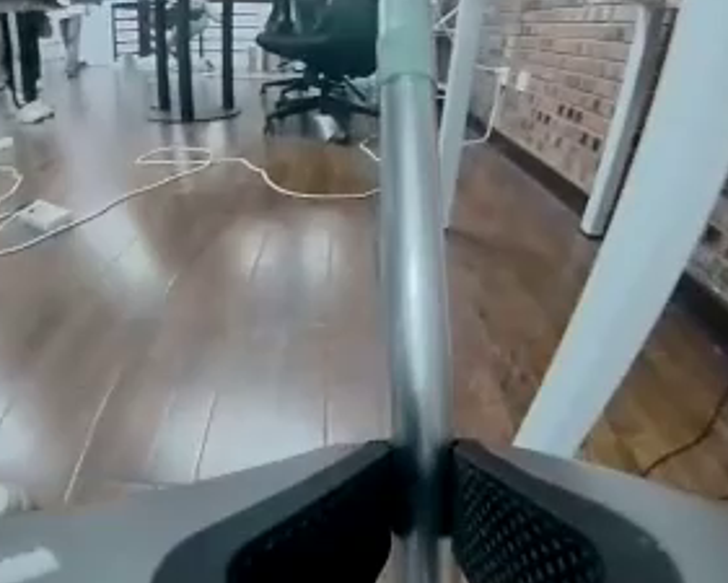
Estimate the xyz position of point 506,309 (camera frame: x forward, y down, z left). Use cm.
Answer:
(77.4, 4.1, -29.2)

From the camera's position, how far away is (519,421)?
0.551 meters

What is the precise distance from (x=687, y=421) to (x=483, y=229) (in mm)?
721

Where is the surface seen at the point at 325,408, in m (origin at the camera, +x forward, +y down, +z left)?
(0.572, 0.171, 0.058)

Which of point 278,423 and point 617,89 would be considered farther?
point 617,89

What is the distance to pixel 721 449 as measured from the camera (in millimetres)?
466

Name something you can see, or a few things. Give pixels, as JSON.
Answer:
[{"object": "metal shaft", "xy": [413, 247]}]

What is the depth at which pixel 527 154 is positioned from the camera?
156.4cm

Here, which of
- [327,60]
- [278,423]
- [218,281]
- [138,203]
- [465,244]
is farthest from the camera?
[327,60]

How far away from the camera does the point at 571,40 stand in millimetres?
1153

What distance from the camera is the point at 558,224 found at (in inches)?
44.80

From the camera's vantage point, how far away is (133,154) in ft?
4.852

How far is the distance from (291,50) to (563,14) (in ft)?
3.805

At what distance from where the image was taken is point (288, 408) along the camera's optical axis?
57.0 cm

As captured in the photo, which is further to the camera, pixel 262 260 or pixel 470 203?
pixel 470 203

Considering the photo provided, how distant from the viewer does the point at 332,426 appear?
1.795 ft

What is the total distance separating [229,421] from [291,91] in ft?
8.257
